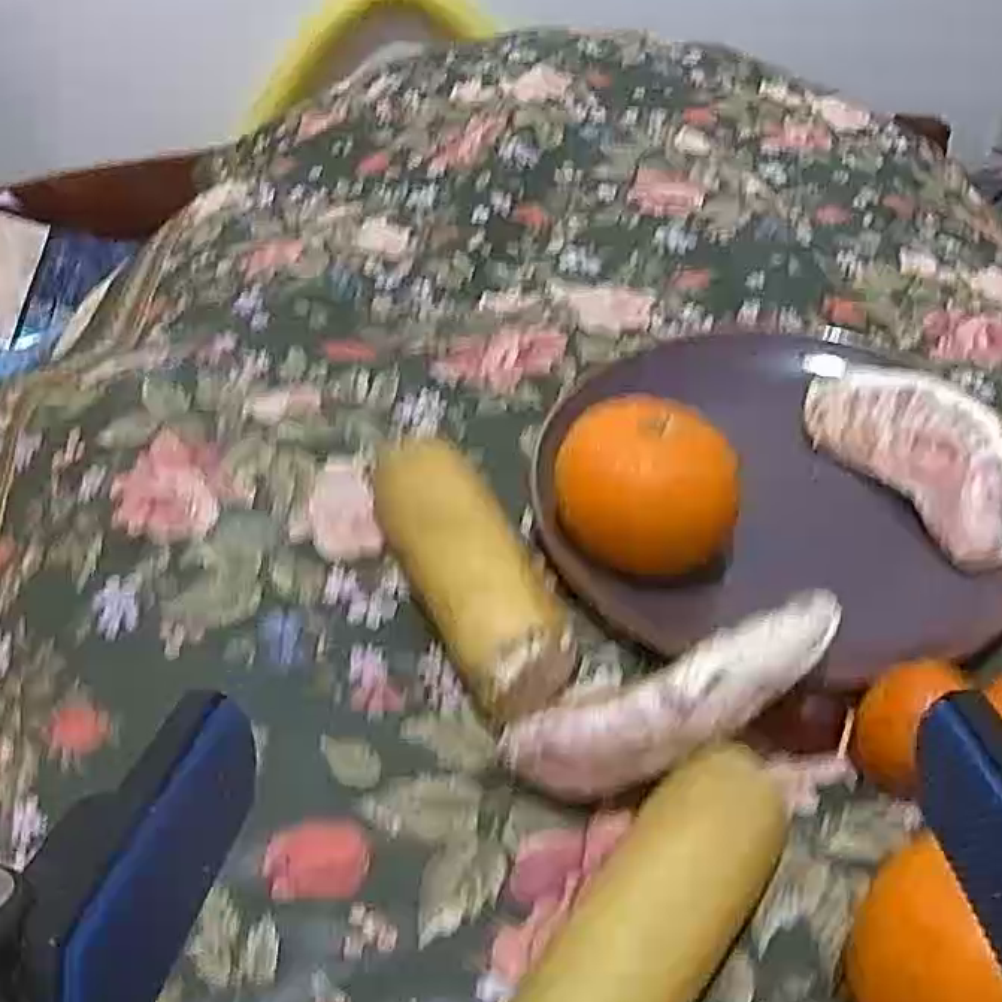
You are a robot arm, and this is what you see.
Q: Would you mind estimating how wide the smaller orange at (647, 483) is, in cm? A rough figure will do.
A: 6 cm
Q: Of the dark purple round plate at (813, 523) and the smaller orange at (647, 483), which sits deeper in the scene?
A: Farther: the dark purple round plate
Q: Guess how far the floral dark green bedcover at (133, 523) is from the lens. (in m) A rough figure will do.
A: Its depth is about 0.31 m.
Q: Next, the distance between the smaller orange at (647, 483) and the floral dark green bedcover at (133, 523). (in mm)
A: My estimate is 185 mm.
